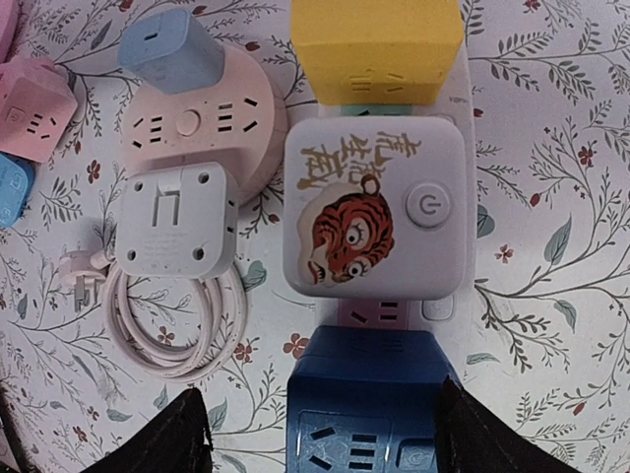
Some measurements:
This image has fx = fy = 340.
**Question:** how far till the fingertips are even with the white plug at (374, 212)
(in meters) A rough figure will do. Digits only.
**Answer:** 0.03

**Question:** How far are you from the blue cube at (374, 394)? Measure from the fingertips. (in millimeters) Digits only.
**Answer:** 18

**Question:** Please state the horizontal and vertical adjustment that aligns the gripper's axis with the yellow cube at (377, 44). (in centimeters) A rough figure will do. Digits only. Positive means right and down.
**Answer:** 2, -10

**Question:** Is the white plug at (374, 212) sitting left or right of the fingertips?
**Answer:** right

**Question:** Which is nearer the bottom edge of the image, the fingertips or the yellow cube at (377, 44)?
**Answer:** the fingertips

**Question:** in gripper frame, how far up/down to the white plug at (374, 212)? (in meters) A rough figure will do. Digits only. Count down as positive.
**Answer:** -0.05

